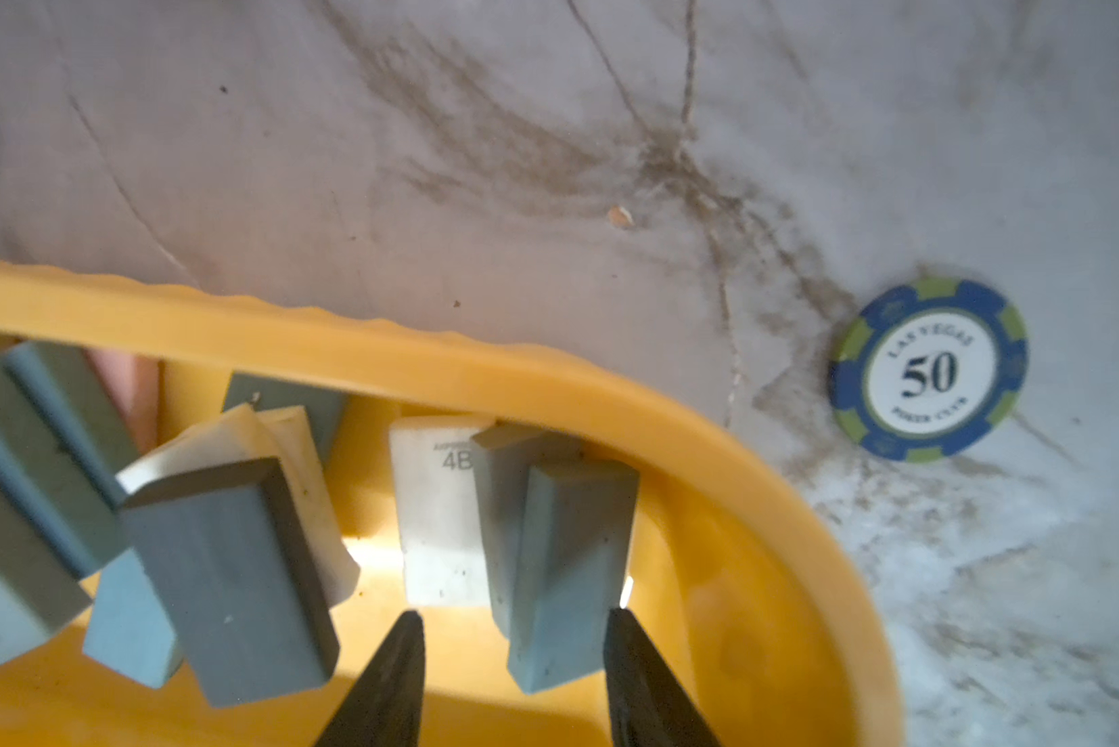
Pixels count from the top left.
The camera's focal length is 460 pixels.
range to the blue-grey eraser @ (50, 368): 9.5 centimeters
the dark grey eraser @ (212, 525) length: 4.5 centimeters
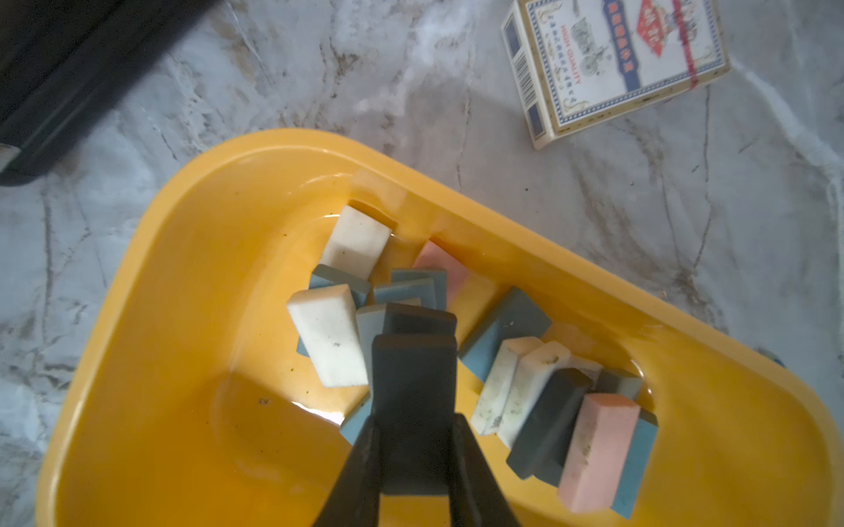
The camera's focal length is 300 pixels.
range to the pink eraser @ (608, 416): 11.8 centimeters
the dark rectangular eraser @ (414, 361) length: 4.6 centimeters
